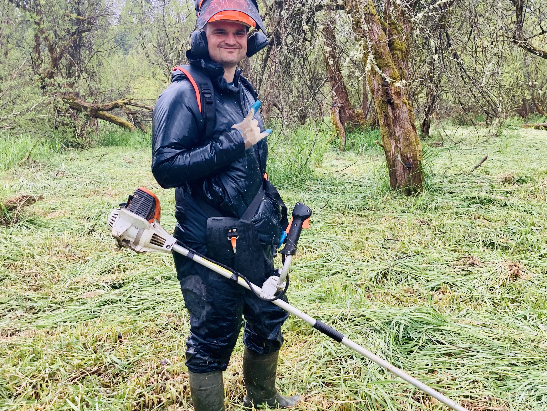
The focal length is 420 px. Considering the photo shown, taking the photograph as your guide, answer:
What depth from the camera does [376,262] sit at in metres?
3.75

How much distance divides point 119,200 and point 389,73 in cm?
404

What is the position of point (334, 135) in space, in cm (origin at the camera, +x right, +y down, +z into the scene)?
(137, -156, 932)

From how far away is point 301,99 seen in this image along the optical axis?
19.5 feet

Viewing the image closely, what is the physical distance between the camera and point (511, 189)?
18.7 feet

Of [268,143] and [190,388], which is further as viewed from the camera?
[268,143]

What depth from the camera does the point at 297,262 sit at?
3.92m

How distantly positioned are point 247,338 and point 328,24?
409cm

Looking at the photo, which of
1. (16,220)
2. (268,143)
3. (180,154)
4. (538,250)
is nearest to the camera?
(180,154)

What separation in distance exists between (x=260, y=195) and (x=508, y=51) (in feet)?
16.2

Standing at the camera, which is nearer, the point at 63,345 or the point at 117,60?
the point at 63,345

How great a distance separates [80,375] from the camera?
2.57 meters

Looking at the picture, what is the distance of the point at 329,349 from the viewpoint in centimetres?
265

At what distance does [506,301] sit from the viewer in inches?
120

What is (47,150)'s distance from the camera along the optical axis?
31.1 ft

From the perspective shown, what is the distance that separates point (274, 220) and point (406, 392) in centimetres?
118

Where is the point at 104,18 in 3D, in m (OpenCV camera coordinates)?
(-4.85, -5.38, 12.15)

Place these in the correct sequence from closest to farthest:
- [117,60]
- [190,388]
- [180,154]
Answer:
[180,154]
[190,388]
[117,60]

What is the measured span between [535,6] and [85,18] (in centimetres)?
1075

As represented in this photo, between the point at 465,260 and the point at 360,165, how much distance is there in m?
4.65

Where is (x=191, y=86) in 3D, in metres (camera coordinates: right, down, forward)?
(-0.35, -0.52, 1.83)

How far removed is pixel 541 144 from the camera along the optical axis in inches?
426

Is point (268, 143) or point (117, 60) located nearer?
point (268, 143)
